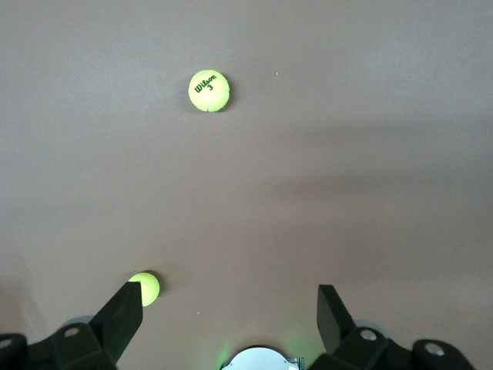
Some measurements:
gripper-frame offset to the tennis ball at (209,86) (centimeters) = 5 left, 20 up, 33 forward
